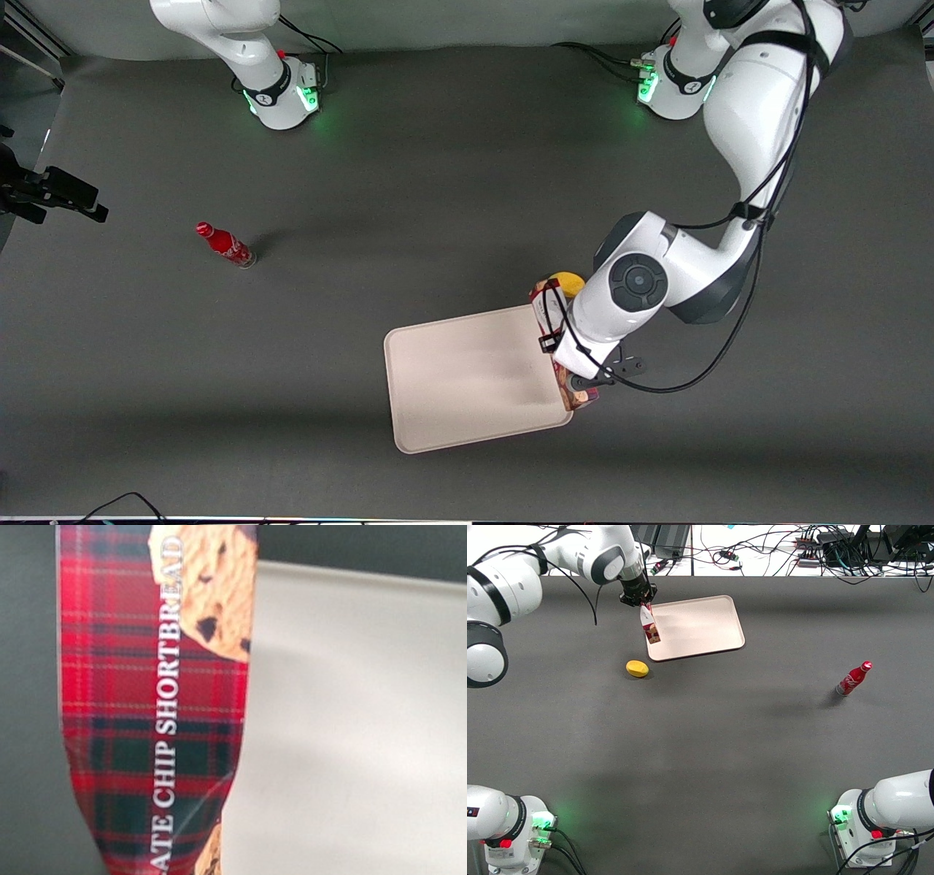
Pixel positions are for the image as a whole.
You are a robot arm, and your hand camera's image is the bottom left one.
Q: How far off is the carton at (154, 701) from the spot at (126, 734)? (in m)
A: 0.008 metres
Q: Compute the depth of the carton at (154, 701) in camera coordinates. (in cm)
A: 9.1 centimetres
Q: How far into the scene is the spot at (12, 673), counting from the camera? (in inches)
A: 11.0 inches
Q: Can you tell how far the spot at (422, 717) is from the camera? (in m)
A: 0.324 metres
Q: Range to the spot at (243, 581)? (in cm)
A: 9.2 centimetres
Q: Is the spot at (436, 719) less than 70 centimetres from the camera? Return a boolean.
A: true
